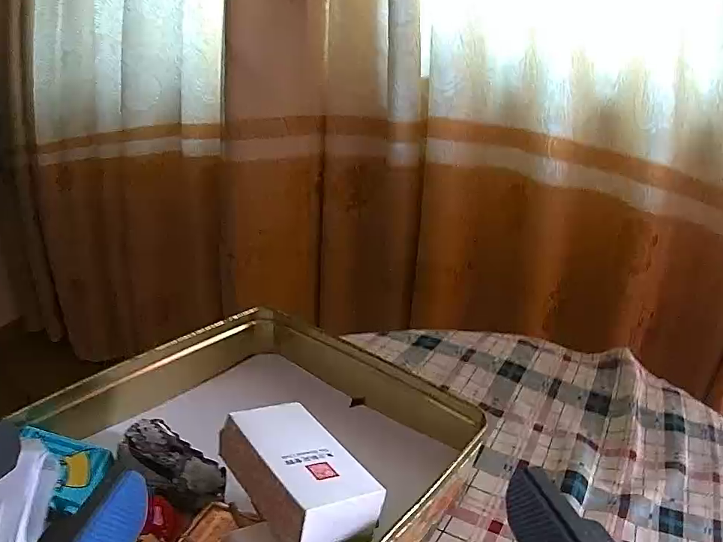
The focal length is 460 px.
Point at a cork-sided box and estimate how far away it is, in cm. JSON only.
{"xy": [313, 492], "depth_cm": 17.2}
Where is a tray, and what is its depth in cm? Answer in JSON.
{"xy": [208, 373], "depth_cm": 33.7}
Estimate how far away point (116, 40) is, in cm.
80.4
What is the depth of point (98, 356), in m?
1.360
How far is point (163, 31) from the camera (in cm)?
76.8
